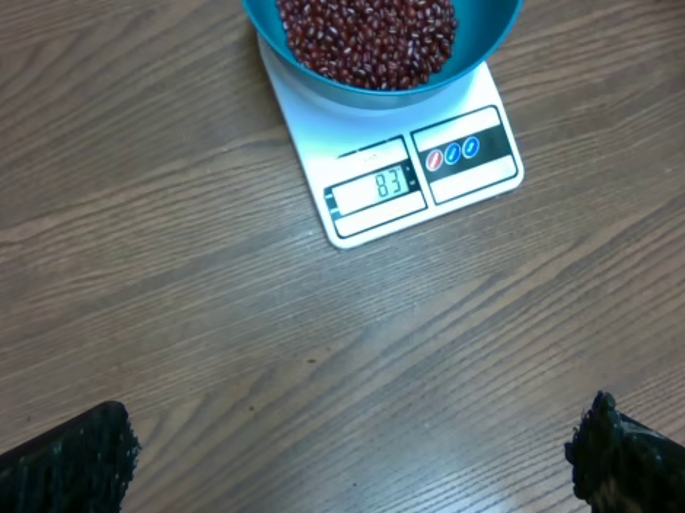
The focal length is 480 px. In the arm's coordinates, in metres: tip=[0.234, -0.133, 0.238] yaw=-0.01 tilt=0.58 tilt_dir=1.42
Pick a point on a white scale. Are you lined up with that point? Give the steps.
White scale: pixel (410, 162)
Spot straight below the gripper: (332, 350)
Gap right in the picture ≈ 0.053 m
Gap up in the picture ≈ 0.134 m
Picture right, in the arm's axes = (cos(yaw), sin(yaw)) = (cos(-0.01), sin(-0.01)) = (1.000, -0.010)
Picture up, in the arm's axes = (-sin(yaw), cos(yaw)) = (0.010, 1.000)
Move = gap right × picture right + gap up × picture up = 0.053 × (1.000, -0.010) + 0.134 × (0.010, 1.000) = (0.054, 0.133) m
Goal = tip + move = (0.234, -0.133) + (0.054, 0.133) = (0.288, 0.000) m
Length of the move = √(0.054² + 0.133²) = 0.144 m
Lined up (within 0.02 m)? 0.144 ≥ 0.02, so no
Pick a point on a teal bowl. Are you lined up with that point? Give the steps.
Teal bowl: pixel (474, 38)
Spot straight below the gripper: (332, 350)
Gap right in the picture ≈ 0.086 m
Gap up in the picture ≈ 0.201 m
Picture right, in the arm's axes = (cos(yaw), sin(yaw)) = (cos(-0.01), sin(-0.01)) = (1.000, -0.010)
Picture up, in the arm's axes = (-sin(yaw), cos(yaw)) = (0.010, 1.000)
Move = gap right × picture right + gap up × picture up = 0.086 × (1.000, -0.010) + 0.201 × (0.010, 1.000) = (0.088, 0.200) m
Goal = tip + move = (0.234, -0.133) + (0.088, 0.200) = (0.322, 0.067) m
Length of the move = √(0.088² + 0.200²) = 0.219 m
Lined up (within 0.02 m)? 0.219 ≥ 0.02, so no
